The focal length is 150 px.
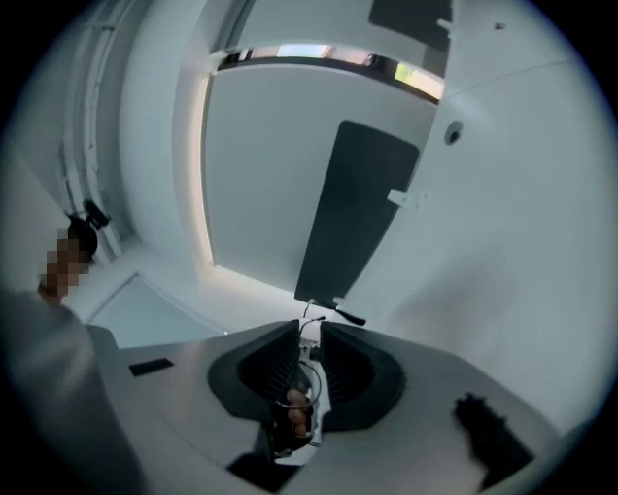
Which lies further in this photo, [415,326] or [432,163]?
[432,163]

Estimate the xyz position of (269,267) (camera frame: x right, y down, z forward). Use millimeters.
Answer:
(-250, 130, 909)

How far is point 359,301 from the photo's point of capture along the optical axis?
514 mm

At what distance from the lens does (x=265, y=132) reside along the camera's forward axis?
1.639ft

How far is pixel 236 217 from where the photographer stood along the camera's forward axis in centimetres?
75.1

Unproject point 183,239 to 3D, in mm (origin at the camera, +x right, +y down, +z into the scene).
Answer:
(-762, -48, 733)

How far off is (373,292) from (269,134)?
705 mm

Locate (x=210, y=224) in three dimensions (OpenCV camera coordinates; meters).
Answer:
(-0.622, -0.148, 0.822)

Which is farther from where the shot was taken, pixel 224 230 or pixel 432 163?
pixel 224 230

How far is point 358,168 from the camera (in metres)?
0.361

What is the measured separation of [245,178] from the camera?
2.041 ft

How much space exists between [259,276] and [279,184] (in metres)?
0.643

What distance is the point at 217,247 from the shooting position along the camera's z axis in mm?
925

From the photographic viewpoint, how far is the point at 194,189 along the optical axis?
2.244ft

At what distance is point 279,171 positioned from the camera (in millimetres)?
580

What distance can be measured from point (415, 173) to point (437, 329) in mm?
388

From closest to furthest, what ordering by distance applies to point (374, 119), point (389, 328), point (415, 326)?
point (415, 326), point (389, 328), point (374, 119)

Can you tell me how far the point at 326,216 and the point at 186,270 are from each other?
111.6 centimetres

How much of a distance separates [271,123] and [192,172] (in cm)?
50.9

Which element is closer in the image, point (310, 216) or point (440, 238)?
point (440, 238)

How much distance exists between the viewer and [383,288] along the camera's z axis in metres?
0.378

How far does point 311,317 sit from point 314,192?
2.454 ft

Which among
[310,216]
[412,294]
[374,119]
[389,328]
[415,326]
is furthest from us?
[310,216]
